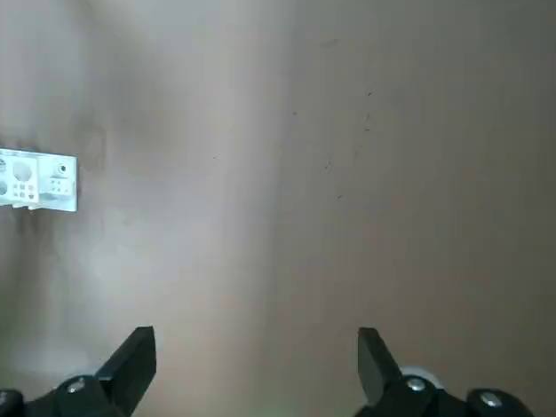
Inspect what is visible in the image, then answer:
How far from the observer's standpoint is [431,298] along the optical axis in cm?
59.5

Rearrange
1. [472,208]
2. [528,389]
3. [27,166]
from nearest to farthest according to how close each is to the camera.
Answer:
[27,166] < [472,208] < [528,389]

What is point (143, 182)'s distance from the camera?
1.978 feet

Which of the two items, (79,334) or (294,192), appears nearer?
(294,192)

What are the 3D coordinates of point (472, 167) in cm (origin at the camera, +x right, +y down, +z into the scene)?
(31.4, -6.7, 55.1)

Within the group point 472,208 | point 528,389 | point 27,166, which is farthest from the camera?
point 528,389

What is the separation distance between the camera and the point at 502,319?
591mm

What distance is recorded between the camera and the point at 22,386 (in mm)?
701

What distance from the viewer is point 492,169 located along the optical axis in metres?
0.549

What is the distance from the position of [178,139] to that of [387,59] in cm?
36.3

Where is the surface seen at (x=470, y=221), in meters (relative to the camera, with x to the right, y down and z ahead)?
(0.319, 0.021, 0.567)

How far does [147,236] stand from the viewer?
0.620 m

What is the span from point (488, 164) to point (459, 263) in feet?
0.561

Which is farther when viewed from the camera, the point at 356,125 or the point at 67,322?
the point at 67,322

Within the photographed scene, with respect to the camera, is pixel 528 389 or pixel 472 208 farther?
pixel 528 389

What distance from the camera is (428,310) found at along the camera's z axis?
0.599 m

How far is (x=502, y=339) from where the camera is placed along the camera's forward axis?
59.7 centimetres

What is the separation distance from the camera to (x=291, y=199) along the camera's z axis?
58.6cm

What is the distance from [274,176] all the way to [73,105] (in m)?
0.369

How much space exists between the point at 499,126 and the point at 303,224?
0.347 metres

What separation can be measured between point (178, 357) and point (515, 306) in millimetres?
618

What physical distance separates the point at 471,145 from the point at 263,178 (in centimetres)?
33.9

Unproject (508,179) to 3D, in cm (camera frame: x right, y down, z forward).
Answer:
(37.1, -4.7, 55.0)
